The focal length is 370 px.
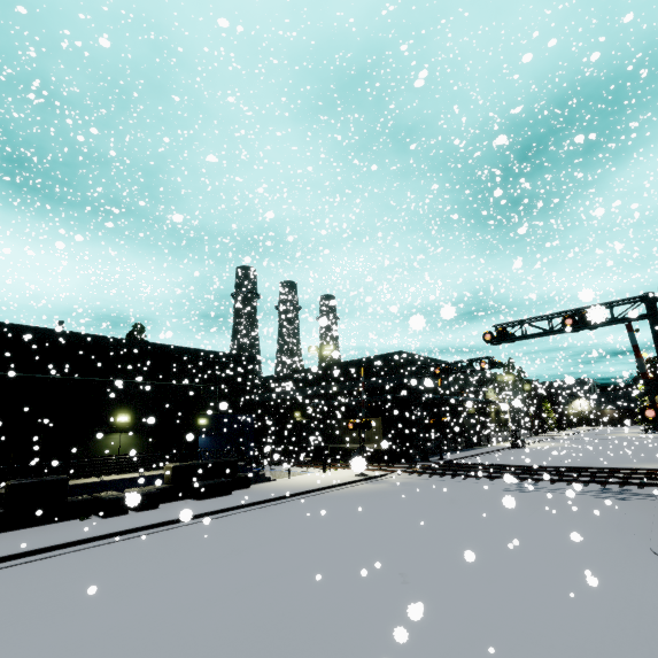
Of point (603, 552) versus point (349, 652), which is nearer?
point (349, 652)

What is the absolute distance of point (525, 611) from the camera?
23.0 ft

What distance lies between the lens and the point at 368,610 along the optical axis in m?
7.35

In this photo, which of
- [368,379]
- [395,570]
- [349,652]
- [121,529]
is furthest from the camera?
[368,379]

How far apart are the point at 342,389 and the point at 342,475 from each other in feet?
57.5

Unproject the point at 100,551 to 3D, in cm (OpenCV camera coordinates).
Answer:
(-758, 746, 1199)

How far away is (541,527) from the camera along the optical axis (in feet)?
40.9

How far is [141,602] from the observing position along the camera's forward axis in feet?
26.9

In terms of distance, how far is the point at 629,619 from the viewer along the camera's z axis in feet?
21.5

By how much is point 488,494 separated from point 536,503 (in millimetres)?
2794

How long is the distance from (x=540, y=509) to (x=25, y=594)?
1752cm

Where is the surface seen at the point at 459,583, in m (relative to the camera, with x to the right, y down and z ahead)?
(3.10, 6.07, 8.37)

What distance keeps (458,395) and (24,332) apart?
4420cm

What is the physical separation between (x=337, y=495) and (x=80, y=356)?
810 inches

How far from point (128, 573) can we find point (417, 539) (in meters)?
8.68

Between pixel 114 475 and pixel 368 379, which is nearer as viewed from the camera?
pixel 114 475

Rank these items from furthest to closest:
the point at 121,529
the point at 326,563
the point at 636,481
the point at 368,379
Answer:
the point at 368,379 > the point at 636,481 > the point at 121,529 > the point at 326,563

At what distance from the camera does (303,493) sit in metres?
20.2

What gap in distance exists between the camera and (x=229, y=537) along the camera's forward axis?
12876 millimetres

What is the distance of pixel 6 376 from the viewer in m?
17.2

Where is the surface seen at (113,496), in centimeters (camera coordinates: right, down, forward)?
(-958, 754, 1615)

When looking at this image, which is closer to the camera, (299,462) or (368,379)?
(299,462)

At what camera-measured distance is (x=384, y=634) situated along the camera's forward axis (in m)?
6.45
